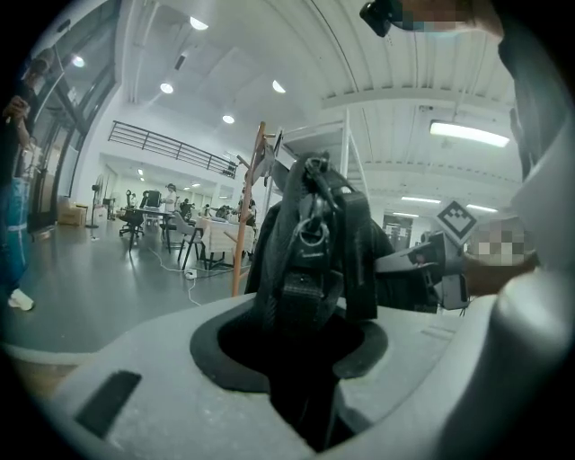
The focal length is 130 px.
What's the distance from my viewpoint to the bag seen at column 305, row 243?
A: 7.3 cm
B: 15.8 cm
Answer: A
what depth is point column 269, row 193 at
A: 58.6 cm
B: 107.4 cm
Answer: B
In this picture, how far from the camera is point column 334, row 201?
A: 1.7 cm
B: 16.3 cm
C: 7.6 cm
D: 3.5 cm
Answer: C
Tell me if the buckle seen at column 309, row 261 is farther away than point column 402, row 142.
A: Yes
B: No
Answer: B
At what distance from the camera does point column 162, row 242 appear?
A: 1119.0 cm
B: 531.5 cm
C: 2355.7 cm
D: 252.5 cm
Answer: D
